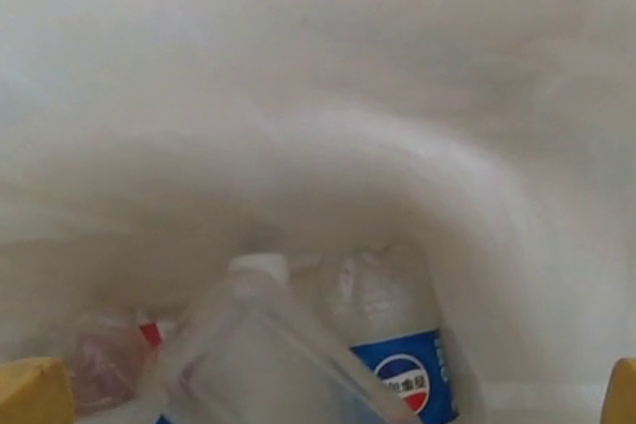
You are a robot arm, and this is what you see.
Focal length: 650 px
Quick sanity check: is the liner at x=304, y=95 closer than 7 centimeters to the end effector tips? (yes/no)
No.
